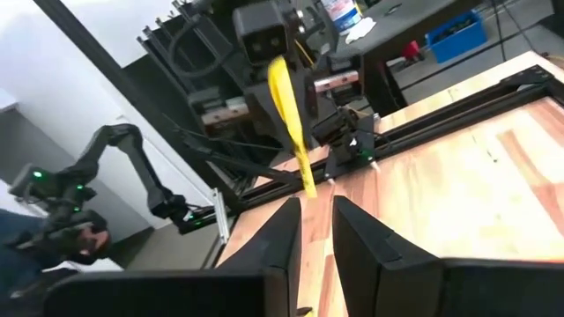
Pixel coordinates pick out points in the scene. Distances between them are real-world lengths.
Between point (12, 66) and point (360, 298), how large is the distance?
4.016 meters

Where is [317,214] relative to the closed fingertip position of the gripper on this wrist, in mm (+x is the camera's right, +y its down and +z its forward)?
(56, 101, 497)

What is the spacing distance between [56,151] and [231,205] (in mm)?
3542

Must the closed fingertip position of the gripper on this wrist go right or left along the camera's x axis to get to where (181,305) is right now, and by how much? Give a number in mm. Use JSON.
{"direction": "left", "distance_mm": 24}

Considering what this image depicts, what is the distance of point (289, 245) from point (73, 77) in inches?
141.45

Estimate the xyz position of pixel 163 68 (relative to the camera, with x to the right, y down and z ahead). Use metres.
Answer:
(-1.203, -0.879, 2.773)

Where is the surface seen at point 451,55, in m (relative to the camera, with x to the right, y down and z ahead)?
(1.592, -0.995, 2.728)

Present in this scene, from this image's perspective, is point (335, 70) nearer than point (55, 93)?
Yes

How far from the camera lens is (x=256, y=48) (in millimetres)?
278

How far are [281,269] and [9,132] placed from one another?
4424mm

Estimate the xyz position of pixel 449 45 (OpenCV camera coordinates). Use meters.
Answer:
(1.558, -1.077, 2.699)

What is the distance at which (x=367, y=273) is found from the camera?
6.7 cm

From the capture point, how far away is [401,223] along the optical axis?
0.457 metres

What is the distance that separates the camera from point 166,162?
3.194m

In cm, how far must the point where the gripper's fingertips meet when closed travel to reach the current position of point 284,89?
17.6

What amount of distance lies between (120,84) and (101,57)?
0.216 feet

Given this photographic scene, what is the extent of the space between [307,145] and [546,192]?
333 millimetres

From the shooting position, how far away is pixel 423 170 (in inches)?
20.40

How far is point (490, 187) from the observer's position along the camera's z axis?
41.2cm

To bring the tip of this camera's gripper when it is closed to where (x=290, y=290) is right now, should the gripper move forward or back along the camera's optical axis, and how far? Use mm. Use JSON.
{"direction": "back", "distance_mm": 48}

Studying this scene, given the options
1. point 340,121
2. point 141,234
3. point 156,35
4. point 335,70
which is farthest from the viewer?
point 141,234

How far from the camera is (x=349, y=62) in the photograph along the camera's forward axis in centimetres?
30.6

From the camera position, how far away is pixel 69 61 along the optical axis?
2.757m

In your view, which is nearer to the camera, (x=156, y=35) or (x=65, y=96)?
(x=156, y=35)

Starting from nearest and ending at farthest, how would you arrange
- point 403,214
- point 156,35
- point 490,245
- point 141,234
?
point 490,245
point 403,214
point 156,35
point 141,234

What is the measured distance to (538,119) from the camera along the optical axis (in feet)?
1.483

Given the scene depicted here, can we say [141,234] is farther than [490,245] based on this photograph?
Yes
